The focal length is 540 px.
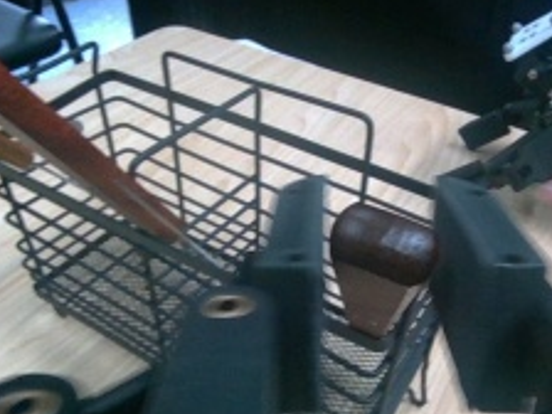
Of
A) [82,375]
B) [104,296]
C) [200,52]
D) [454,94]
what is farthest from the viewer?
[454,94]

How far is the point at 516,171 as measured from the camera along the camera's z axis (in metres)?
0.352

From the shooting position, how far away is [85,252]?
0.330 meters

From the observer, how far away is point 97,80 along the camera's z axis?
292mm

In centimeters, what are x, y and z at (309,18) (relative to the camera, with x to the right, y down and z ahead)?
(9.7, -53.2, 150.4)

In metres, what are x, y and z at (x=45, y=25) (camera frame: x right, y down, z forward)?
(-0.454, -0.361, 1.110)

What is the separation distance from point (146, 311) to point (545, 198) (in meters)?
0.286

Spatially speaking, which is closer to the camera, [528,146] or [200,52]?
[528,146]

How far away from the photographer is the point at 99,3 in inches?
95.94

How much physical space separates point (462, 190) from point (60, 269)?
27.4cm

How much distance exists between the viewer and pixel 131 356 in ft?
1.005

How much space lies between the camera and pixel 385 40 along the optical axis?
4.537 ft

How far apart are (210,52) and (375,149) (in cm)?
25.3

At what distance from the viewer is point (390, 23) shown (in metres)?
1.345

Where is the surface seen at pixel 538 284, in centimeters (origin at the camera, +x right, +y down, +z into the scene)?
(3.7, 1.1, 7.2)

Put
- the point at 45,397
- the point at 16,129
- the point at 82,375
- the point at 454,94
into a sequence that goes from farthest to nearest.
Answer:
1. the point at 454,94
2. the point at 82,375
3. the point at 16,129
4. the point at 45,397

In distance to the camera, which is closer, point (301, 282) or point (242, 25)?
point (301, 282)

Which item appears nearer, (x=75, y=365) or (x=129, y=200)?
(x=129, y=200)

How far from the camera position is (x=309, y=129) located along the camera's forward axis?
49.7cm

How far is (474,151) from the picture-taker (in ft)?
1.576

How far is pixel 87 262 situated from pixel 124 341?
0.234 ft

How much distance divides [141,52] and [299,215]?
574 mm

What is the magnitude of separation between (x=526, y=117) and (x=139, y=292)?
12.61 inches
